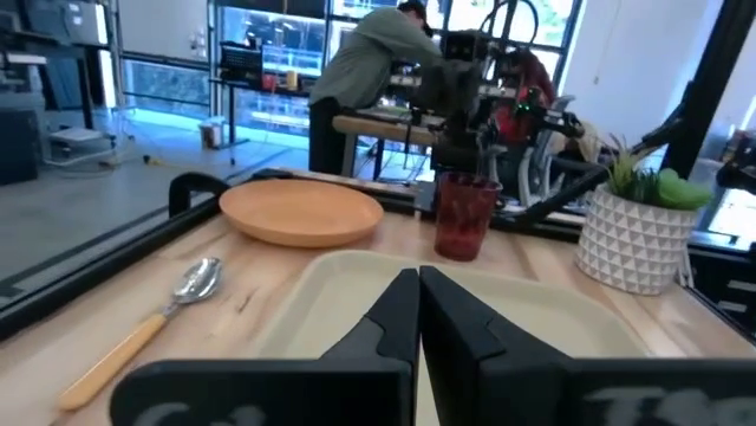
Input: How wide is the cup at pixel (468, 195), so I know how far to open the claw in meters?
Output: 0.075 m
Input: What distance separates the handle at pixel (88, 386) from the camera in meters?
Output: 0.270 m
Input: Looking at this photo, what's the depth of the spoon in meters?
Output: 0.392 m
